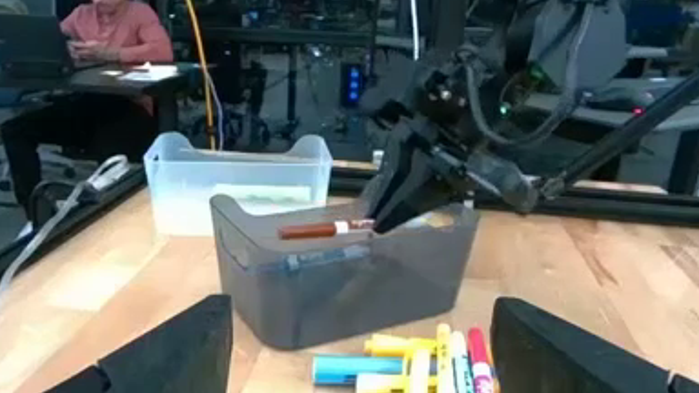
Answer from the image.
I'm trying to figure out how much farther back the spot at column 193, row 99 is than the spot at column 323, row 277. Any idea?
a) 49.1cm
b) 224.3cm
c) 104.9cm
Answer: b)
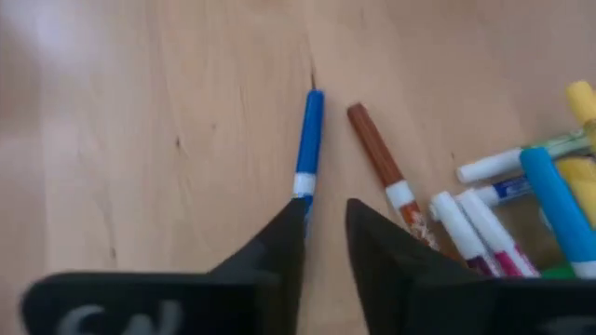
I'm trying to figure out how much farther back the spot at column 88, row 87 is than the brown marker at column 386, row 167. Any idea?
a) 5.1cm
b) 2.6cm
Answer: a)
